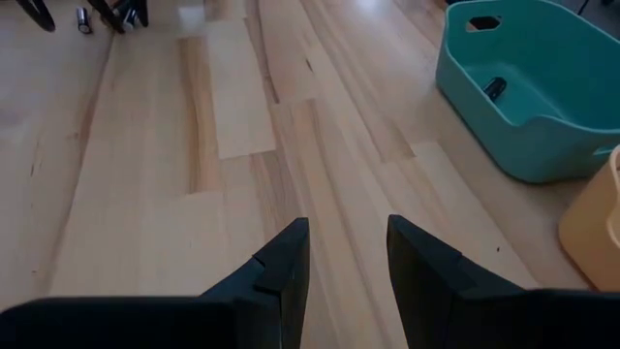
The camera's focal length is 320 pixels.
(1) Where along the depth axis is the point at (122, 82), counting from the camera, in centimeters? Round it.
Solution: 27 cm
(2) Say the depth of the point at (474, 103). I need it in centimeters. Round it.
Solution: 23 cm
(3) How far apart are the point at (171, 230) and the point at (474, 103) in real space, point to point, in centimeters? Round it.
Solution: 22 cm
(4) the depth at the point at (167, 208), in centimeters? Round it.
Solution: 20 cm
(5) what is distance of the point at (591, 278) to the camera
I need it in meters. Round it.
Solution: 0.17 m
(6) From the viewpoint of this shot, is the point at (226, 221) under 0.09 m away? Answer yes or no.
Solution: No
